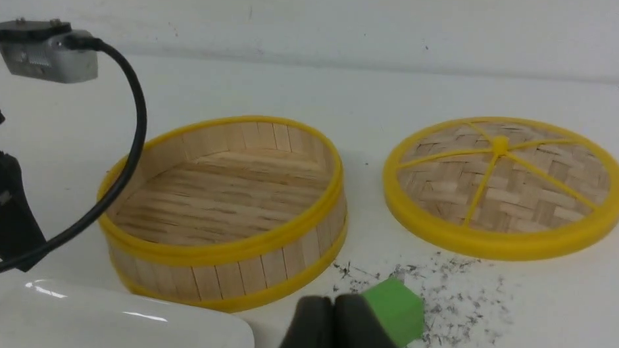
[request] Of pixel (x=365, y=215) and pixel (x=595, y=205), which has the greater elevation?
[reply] pixel (x=595, y=205)
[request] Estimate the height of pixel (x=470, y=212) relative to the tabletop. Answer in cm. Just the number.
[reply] 2.5
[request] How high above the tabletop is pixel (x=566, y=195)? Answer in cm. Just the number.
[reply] 2.6
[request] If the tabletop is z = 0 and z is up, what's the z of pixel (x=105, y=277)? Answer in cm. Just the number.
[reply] 0.0
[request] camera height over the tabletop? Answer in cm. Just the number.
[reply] 34.5
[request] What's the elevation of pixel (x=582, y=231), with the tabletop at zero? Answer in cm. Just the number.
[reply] 1.7
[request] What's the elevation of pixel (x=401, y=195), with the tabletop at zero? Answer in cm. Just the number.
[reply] 1.9
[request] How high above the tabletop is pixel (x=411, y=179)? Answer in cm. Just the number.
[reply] 2.3
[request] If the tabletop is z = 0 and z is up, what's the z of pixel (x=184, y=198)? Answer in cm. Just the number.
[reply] 3.2
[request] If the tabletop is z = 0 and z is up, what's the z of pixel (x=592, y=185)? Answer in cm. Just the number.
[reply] 2.4
